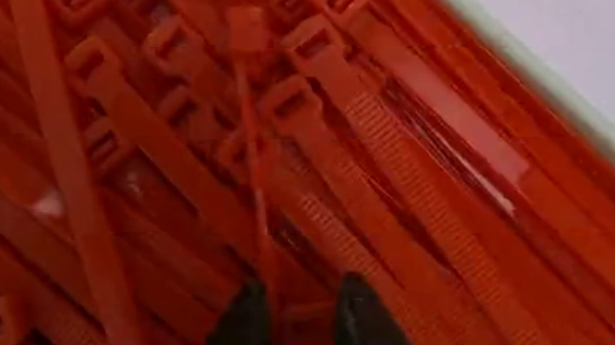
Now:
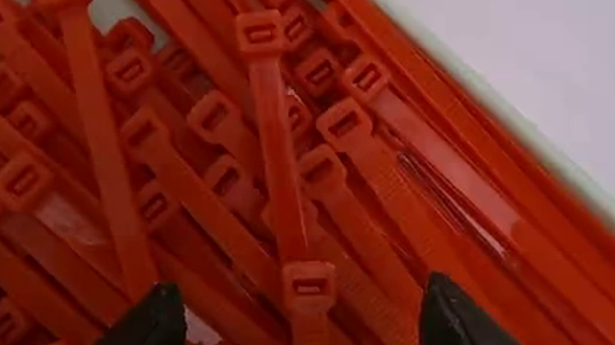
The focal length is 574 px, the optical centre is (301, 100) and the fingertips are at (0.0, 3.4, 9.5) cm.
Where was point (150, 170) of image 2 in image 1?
[99, 106]
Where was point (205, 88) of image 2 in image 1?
[164, 16]
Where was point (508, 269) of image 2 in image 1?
[508, 218]
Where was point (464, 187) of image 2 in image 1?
[456, 124]
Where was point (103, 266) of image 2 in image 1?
[46, 215]
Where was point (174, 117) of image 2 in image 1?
[128, 48]
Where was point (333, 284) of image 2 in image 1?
[307, 229]
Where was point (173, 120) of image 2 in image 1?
[127, 51]
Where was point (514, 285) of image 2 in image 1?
[513, 235]
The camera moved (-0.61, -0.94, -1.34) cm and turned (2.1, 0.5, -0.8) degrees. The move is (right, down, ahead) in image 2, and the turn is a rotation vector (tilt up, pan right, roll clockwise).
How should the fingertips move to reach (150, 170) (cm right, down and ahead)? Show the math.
Same point in image 1: (99, 106)
Lens distortion: small
With the camera's turn undone = (99, 106) rotated by (-2.1, -0.5, 0.8) degrees = (93, 124)
Shift in x = 93 - 150 = -57 px
Pixels from centre = 93 - 301 = -208 px
Depth = (focal length · move right - pixels from centre · move ahead) / shift = (574 · (-0.61) - (-208) · (-1.34)) / (-57) = (-350.14 - 278.72) / (-57) = -628.86 / (-57) = 11.0 cm
Right of the camera = (x - centre x) · depth / focal length = (150 - 301) · 11.0 / 574 = -2.9 cm
Down from the camera = (y - centre y) · depth / focal length = (170 - 100) · 11.0 / 574 = 1.3 cm
Offset = (right, down, depth) - fingertips = (-2.9, 1.3, 11.0) - (0.0, 3.4, 9.5) = (-2.9, -2.1, 1.5) cm
Between the fingers? no
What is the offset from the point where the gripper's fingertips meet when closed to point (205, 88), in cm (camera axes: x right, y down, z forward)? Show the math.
Same point in image 1: (164, 16)
Lens distortion: small
With the camera's turn undone = (164, 16) rotated by (-2.1, -0.5, 0.8) degrees = (160, 35)
Shift in y = 35 - 88 = -53 px
Pixels from centre = 35 - 100 = -65 px
Depth = (focal length · move down - pixels from centre · move ahead) / shift = (574 · (-0.94) - (-65) · (-1.34)) / (-53) = (-539.56 - 87.1) / (-53) = -626.66 / (-53) = 11.8 cm
Right of the camera = (x - centre x) · depth / focal length = (205 - 301) · 11.8 / 574 = -2.0 cm
Down from the camera = (y - centre y) · depth / focal length = (88 - 100) · 11.8 / 574 = -0.2 cm
Offset = (right, down, depth) - fingertips = (-2.0, -0.2, 11.8) - (0.0, 3.4, 9.5) = (-2.0, -3.6, 2.3) cm
Between the fingers? no
